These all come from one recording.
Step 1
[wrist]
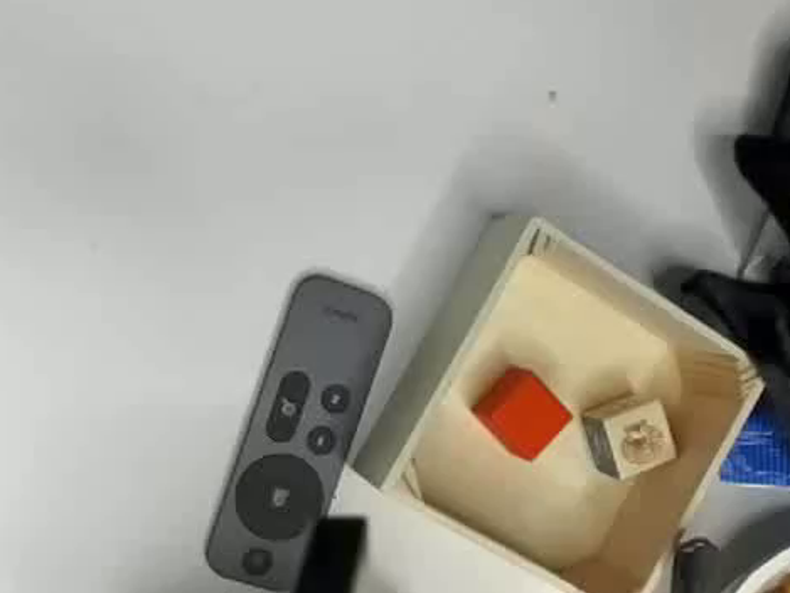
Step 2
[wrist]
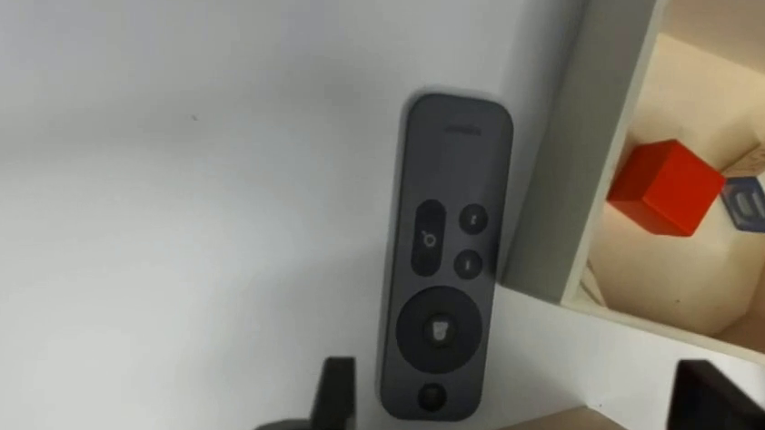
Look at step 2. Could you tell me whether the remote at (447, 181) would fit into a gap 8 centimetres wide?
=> Yes.
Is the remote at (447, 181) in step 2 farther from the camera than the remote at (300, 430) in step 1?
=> No.
